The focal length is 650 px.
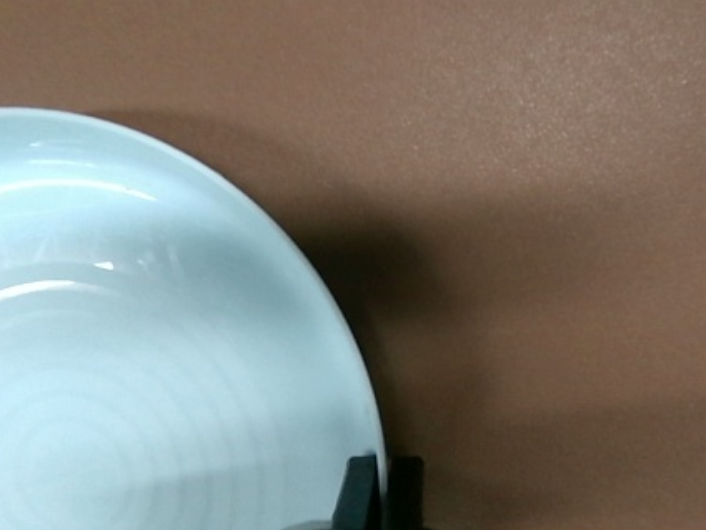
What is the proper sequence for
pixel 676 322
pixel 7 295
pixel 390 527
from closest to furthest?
pixel 390 527 < pixel 676 322 < pixel 7 295

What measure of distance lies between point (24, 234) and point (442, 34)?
0.371 ft

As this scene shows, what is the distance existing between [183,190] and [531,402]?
0.325 ft

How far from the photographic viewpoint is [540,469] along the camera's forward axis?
16.0cm

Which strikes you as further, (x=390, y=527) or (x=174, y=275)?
(x=174, y=275)

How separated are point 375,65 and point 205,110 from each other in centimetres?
4.3

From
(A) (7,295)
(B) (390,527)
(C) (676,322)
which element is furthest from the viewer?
(A) (7,295)

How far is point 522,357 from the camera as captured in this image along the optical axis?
0.16 m

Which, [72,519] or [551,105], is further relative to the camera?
[72,519]

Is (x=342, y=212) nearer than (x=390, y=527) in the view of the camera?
No

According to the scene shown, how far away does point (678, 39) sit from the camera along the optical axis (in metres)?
0.14

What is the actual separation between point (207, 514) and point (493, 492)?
0.07m

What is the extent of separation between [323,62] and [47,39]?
2.73 inches

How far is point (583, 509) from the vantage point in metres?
0.16

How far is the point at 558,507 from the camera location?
6.31 inches

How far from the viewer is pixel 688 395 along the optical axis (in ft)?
0.49

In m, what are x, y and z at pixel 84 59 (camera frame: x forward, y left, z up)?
(0.166, 0.066, 0.051)

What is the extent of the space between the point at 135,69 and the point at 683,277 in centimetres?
14.3

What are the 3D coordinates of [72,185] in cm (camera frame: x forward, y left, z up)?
(16.2, 6.7, 1.9)

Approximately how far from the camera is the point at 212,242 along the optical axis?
16.1cm

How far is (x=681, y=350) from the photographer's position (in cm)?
14.9

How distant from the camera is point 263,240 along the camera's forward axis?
15.7 centimetres

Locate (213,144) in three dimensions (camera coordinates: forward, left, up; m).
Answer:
(0.163, 0.034, 0.030)
